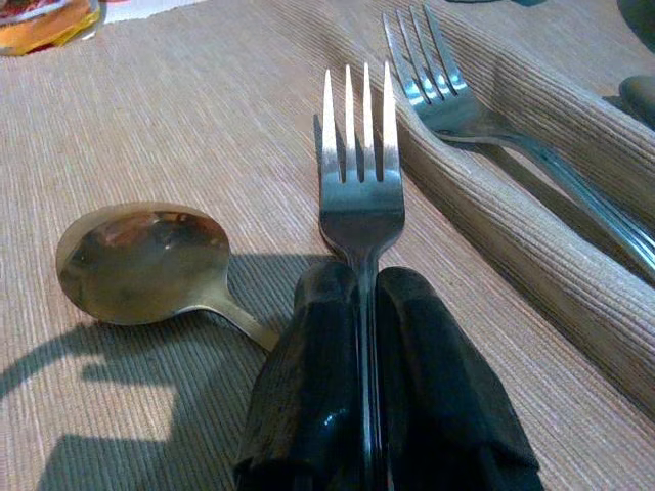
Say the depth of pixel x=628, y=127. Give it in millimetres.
121 millimetres.

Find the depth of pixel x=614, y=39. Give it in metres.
0.171 metres.

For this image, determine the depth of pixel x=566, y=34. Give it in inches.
6.8 inches.

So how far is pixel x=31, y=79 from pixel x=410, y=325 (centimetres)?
21.2 centimetres.

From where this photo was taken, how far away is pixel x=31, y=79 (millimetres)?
191 millimetres.

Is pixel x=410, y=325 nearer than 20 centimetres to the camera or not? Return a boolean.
True

